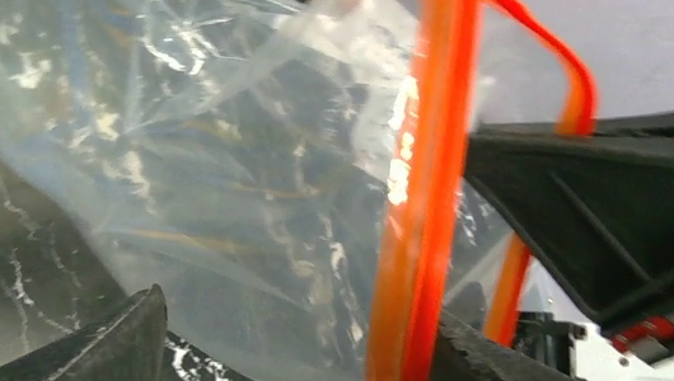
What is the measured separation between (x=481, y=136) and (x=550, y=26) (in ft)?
1.832

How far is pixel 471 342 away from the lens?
101 mm

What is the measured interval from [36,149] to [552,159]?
11.23 inches

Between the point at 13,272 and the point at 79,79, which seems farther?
the point at 79,79

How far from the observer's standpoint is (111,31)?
1.204 ft

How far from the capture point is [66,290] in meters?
0.320

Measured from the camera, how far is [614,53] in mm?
662

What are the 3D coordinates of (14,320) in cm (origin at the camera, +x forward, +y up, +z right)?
(29.5, -7.5, -18.5)

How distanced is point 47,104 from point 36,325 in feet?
0.444

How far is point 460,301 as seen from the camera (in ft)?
2.104

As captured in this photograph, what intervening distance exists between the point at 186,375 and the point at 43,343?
0.102 m

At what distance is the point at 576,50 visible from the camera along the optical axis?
68.5 cm

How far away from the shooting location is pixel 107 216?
0.347 m

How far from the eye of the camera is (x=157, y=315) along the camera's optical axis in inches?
5.09

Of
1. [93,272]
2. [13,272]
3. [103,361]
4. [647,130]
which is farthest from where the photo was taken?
[93,272]

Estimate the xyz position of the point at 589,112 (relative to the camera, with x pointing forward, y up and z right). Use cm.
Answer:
(19.5, 2.6, 8.5)

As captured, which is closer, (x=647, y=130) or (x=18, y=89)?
(x=647, y=130)
